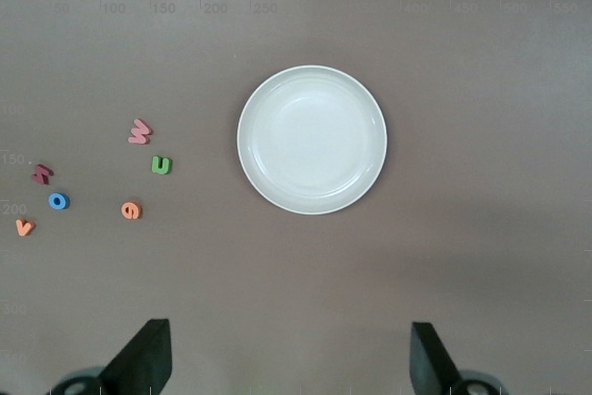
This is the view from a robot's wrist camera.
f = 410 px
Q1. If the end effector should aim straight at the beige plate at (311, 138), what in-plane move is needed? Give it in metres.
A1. right 0.002, then up 0.072

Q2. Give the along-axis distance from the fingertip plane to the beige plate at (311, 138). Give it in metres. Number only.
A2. 0.407

